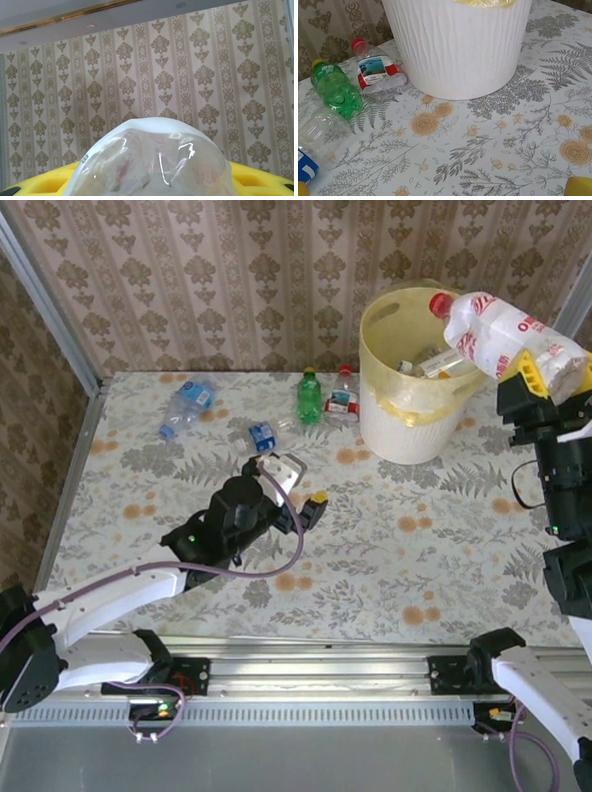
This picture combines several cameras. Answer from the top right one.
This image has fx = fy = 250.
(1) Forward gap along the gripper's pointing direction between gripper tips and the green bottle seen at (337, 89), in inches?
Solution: ~12.1 in
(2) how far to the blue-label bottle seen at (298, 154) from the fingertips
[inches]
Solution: ~11.4 in
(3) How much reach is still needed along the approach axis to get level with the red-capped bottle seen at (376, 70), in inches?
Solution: ~14.6 in
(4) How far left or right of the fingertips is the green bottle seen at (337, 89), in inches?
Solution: left 6.0 in
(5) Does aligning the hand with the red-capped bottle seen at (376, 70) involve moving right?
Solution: no
